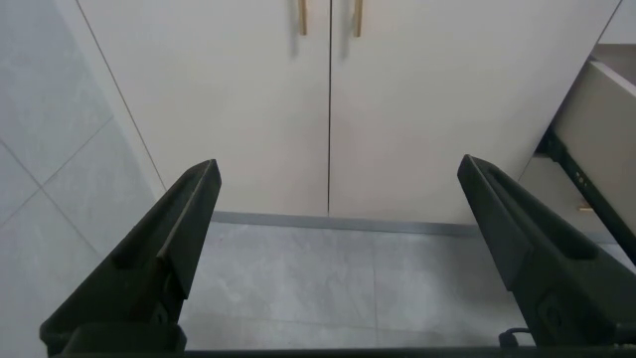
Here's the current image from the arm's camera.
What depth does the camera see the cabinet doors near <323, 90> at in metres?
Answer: About 0.577 m.
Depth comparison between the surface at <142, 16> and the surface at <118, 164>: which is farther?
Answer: The surface at <118, 164>.
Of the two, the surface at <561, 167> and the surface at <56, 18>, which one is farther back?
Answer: The surface at <561, 167>.
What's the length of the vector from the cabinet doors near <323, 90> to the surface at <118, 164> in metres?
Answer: About 0.469 m.
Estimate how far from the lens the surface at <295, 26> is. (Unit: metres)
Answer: About 0.501 m.
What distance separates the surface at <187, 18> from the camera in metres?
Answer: About 0.507 m.
